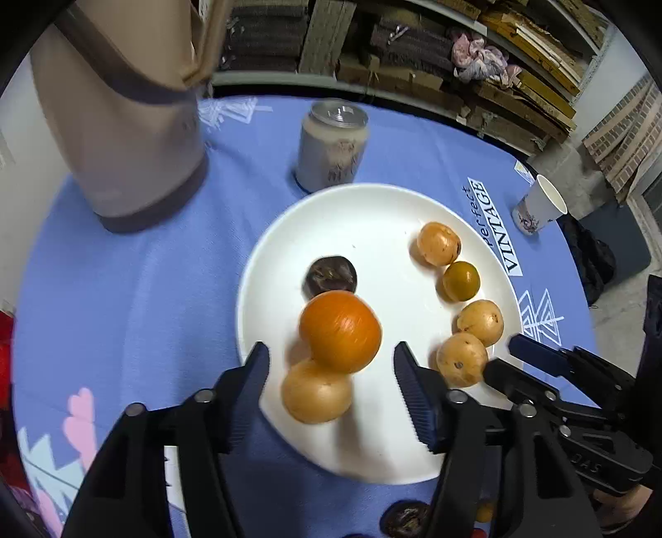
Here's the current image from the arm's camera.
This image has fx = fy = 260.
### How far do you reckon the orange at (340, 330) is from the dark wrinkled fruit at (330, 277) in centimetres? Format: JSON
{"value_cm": 6.5}

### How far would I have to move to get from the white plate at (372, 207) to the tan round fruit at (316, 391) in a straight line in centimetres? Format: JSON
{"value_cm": 17.3}

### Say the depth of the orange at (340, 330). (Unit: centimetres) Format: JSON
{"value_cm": 12.8}

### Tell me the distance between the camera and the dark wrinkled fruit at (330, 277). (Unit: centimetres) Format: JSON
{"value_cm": 18.7}

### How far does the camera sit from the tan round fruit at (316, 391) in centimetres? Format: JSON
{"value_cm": 14.2}

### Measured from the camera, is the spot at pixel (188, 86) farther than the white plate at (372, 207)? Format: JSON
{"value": false}

